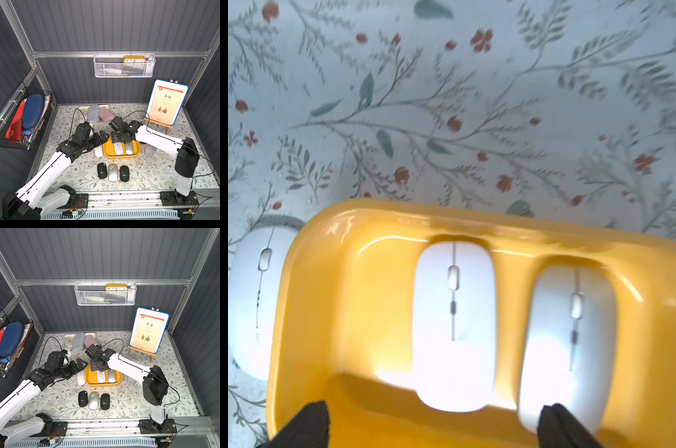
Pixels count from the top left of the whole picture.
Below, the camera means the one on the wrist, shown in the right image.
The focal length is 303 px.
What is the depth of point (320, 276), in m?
0.195
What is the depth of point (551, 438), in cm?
8.7
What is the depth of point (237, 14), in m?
0.244
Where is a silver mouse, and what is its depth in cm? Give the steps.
Pixel: (567, 342)
Edge pixels: (525, 345), (615, 357)
Apparent size = √((615 - 525)² + (357 - 345)²) = 91 px
Actual size ≈ 5.6 cm
Depth = focal length · actual size / apparent size = 303 · 5.6 / 91 = 18.6 cm
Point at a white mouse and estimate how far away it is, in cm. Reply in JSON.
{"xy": [452, 327], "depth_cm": 20.0}
